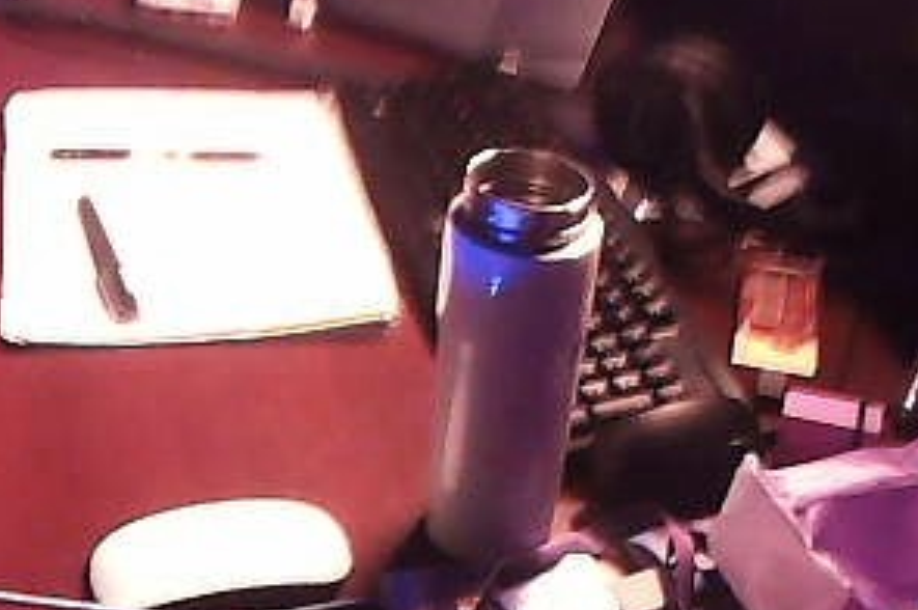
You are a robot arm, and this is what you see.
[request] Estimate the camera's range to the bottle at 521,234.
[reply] Estimated at 58.7 cm.
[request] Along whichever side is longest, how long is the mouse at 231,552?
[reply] Estimated 11.5 cm.
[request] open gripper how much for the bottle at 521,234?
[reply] Close to 6.3 cm.
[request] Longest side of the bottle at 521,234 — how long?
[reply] Around 20.3 cm, longest side.
